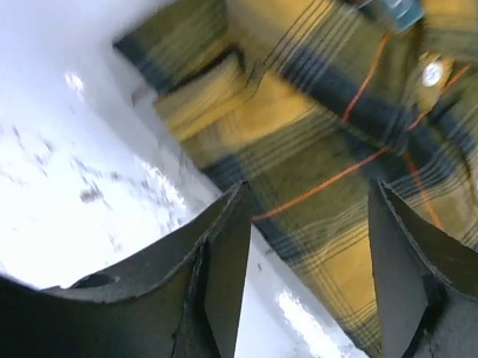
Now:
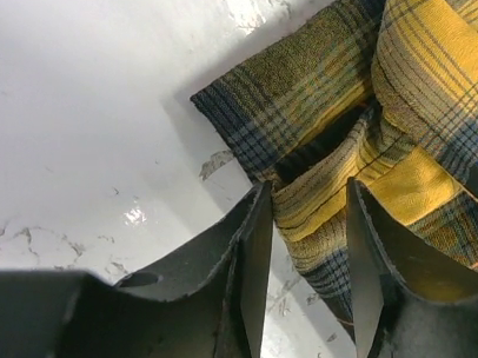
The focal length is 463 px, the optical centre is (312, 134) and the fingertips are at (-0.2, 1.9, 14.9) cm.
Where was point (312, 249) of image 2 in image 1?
[196, 147]
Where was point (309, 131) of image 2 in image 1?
[197, 64]
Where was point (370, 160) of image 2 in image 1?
[243, 85]
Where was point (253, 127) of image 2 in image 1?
[150, 59]
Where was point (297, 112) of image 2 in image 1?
[182, 48]
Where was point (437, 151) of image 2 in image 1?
[279, 70]
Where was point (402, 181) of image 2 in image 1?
[261, 97]
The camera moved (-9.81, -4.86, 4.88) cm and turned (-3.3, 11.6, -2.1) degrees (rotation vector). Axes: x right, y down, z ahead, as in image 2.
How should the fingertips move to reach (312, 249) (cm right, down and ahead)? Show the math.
Same point in image 1: (196, 147)
Lens distortion: small
Without the rotation = (196, 147) rotated by (3.3, -11.6, 2.1) degrees = (90, 114)
Disparity in x = 90 − 312 = -222 px
Pixels from centre = 90 − 312 = -222 px
Depth = (focal length × move right − pixels from centre × move ahead) ÷ disparity = (463 × (-9.81) − (-222) × 4.88) ÷ (-222) = (-4542.03 − (-1083.36)) ÷ (-222) = -3458.67 ÷ (-222) = 15.6 cm
Right of the camera = (x − centre x) × depth ÷ focal length = (312 − 312) × 15.6 ÷ 463 = 0.0 cm
Down from the camera = (y − centre y) × depth ÷ focal length = (249 − 134) × 15.6 ÷ 463 = 3.9 cm
From the fingertips = (right, down, depth) − fingertips = (0.0, 3.9, 15.6) − (-0.2, 1.9, 14.9) = (0.2, 2.0, 0.7) cm
Is that point where the fingertips would close? maybe
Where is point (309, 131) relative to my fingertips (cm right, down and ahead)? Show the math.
Same point in image 1: (197, 64)
Lens distortion: small
Without the rotation = (197, 64) rotated by (3.3, -11.6, 2.1) degrees = (92, 24)
Disparity in x = 92 − 309 = -217 px
Pixels from centre = 92 − 312 = -220 px
Depth = (focal length × move right − pixels from centre × move ahead) ÷ disparity = (463 × (-9.81) − (-220) × 4.88) ÷ (-217) = (-4542.03 − (-1073.6)) ÷ (-217) = -3468.43 ÷ (-217) = 16.0 cm
Right of the camera = (x − centre x) × depth ÷ focal length = (309 − 312) × 16.0 ÷ 463 = -0.1 cm
Down from the camera = (y − centre y) × depth ÷ focal length = (131 − 134) × 16.0 ÷ 463 = -0.1 cm
From the fingertips = (right, down, depth) − fingertips = (-0.1, -0.1, 16.0) − (-0.2, 1.9, 14.9) = (0.1, -2.0, 1.1) cm
Is that point where the fingertips would close? no
